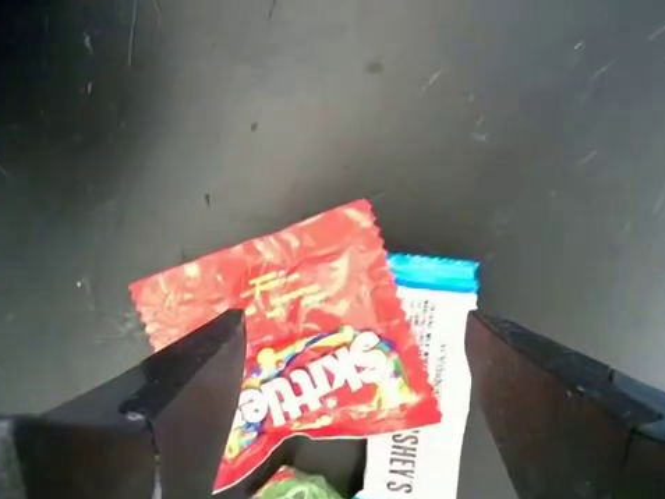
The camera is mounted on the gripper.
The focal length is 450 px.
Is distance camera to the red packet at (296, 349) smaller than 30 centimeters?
Yes.
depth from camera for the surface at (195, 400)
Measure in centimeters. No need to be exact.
7 centimeters.
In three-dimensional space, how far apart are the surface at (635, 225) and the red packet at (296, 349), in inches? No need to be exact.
5 inches.
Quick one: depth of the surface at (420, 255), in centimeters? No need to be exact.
16 centimeters.
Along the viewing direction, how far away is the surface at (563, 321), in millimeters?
162 millimeters.
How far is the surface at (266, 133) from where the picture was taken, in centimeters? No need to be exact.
15 centimeters.
